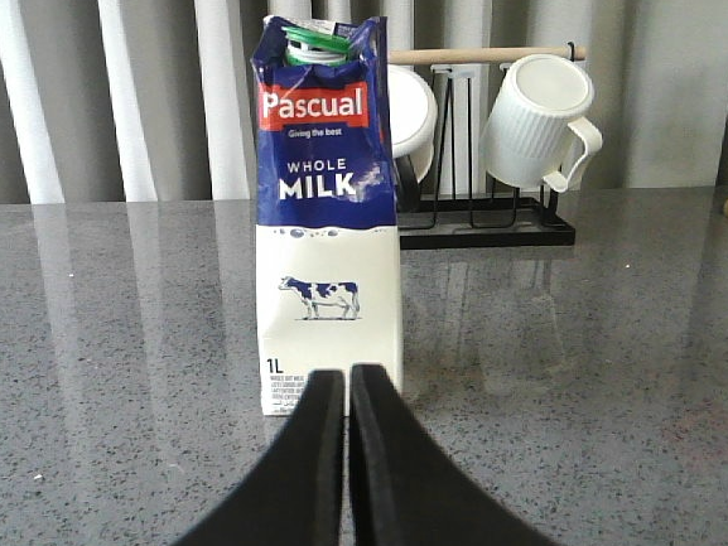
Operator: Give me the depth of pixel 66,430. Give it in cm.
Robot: Roughly 32.7 centimetres from the viewpoint.
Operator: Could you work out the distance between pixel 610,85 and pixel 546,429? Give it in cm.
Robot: They're about 59.4 centimetres apart.
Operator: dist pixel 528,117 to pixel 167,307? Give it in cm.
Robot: About 32.8 centimetres apart.
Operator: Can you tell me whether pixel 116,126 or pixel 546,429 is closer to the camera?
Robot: That would be pixel 546,429.
